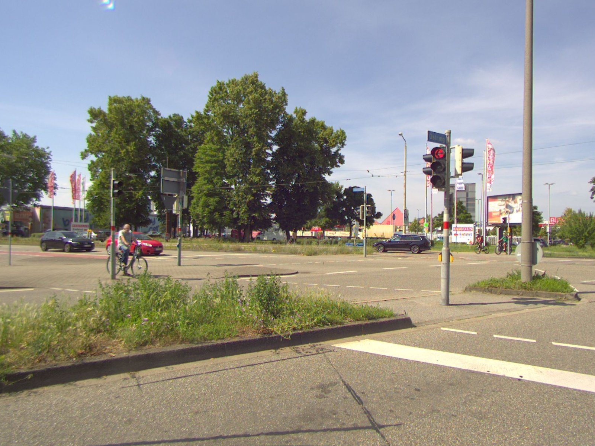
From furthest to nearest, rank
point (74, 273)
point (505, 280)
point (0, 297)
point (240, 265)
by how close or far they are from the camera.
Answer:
point (240, 265), point (74, 273), point (505, 280), point (0, 297)

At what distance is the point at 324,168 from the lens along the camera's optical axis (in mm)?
51785

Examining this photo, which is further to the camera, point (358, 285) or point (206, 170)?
point (206, 170)

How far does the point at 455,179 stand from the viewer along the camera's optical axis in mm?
45261

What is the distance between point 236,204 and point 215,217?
323 cm

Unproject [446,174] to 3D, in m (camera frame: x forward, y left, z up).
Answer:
(7.51, -3.06, 0.96)

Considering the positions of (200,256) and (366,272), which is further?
(200,256)

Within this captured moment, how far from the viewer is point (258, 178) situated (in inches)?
1786

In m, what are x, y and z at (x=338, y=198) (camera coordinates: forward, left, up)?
(55.08, -6.16, 3.49)

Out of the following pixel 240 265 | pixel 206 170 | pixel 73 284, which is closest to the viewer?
pixel 73 284

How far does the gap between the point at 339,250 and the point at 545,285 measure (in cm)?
1758

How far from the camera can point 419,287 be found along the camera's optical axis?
9.48 meters

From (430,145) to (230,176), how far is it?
4259 centimetres

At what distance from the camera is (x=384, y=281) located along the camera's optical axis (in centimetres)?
1083

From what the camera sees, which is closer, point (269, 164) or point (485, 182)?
point (485, 182)

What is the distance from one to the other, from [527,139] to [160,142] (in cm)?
5829

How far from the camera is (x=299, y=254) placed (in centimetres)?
2241

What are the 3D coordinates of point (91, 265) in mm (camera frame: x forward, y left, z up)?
(14816, 8359, -1671)

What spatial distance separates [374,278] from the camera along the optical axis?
11590 mm

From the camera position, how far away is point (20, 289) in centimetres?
904

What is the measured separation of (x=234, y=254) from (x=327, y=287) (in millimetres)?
13022

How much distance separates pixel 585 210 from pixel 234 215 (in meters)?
44.3

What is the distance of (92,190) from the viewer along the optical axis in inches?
2445
